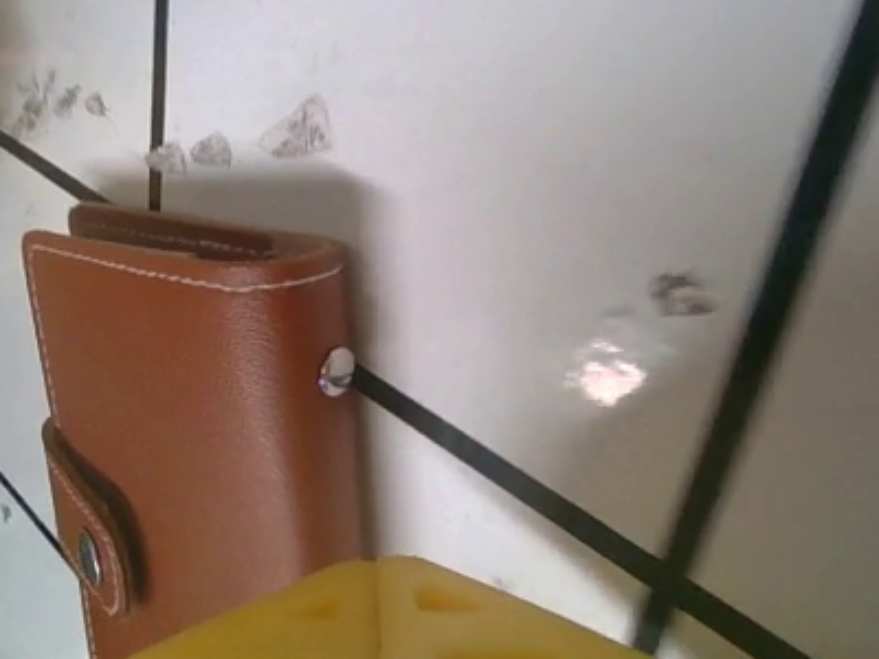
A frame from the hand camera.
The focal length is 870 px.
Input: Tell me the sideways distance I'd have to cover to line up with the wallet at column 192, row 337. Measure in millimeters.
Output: Left: 25 millimeters.
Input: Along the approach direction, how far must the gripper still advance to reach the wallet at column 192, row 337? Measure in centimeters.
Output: 3.3 centimeters.
